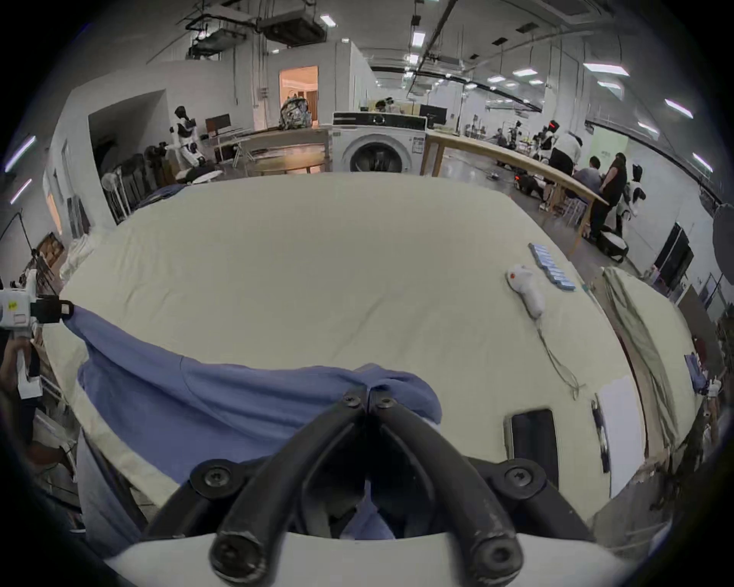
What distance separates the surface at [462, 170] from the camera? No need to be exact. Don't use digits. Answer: three thousand six hundred thirty millimetres
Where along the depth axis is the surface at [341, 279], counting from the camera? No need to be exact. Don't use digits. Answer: three hundred eighty-five millimetres
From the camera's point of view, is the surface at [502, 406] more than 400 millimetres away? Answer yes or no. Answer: no
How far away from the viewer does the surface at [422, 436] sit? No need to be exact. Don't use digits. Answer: seventy-one millimetres
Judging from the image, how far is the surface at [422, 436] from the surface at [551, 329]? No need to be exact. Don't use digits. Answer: four hundred three millimetres
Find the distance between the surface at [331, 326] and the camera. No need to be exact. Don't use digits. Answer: three hundred fifteen millimetres
